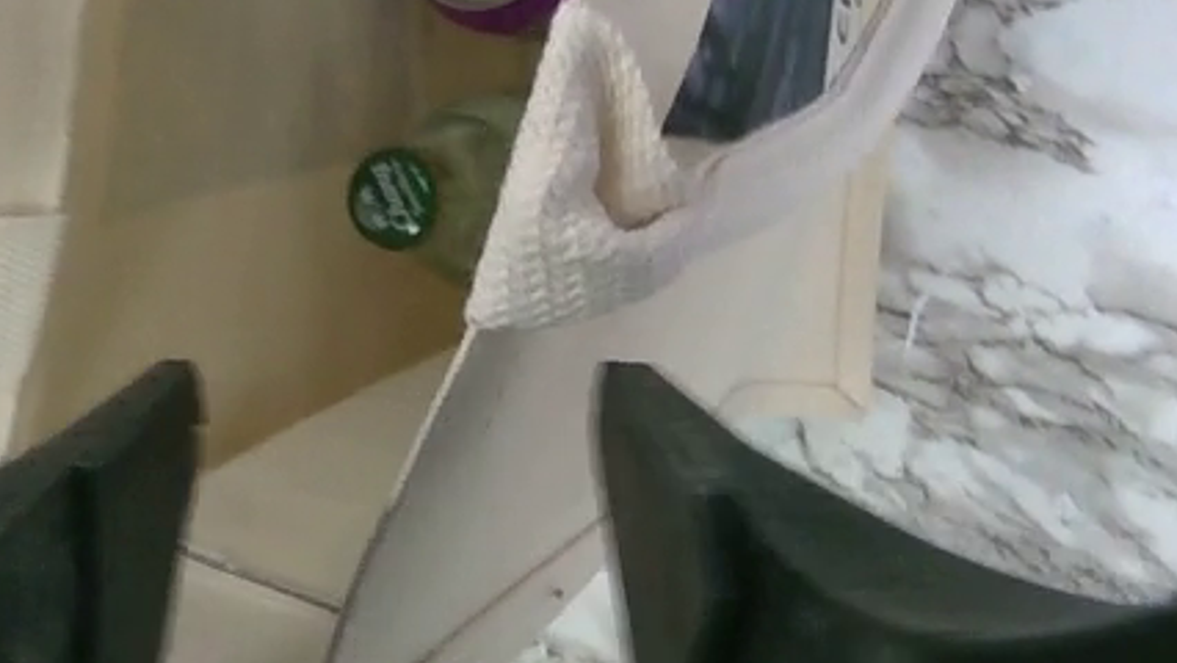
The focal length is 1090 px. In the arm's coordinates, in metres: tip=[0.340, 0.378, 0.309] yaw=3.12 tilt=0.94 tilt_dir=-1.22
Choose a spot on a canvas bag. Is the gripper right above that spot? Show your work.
Canvas bag: pixel (156, 169)
Going straight down, the gripper lands at: (758, 268)
Offset right in the image ≈ -0.090 m
Offset up in the image ≈ 0.032 m
Image right, in the arm's axes = (cos(yaw), sin(yaw)) = (cos(3.12), sin(3.12)) = (-1.000, 0.022)
Image up, in the arm's axes = (-sin(yaw), cos(yaw)) = (-0.022, -1.000)
Move = offset right × image right + offset up × image up = -0.090 × (-1.000, 0.022) + 0.032 × (-0.022, -1.000) = (0.089, -0.034) m
Goal = tip + move = (0.340, 0.378) + (0.089, -0.034) = (0.429, 0.344) m
Distance to move = √(0.089² + (-0.034)²) = 0.095 m
Lined up (within 0.02 m)? 0.095 ≥ 0.02, so no
